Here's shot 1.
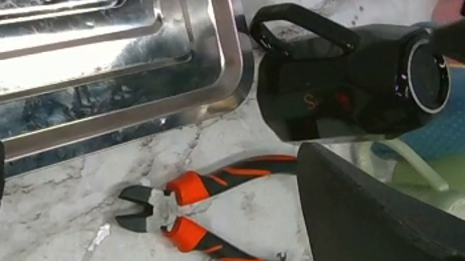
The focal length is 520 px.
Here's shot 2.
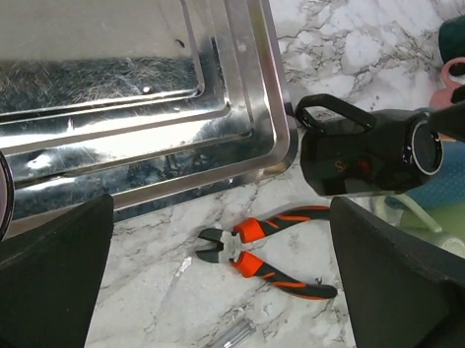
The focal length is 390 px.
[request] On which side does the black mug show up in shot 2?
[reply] Right.
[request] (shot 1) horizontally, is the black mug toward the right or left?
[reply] Right.
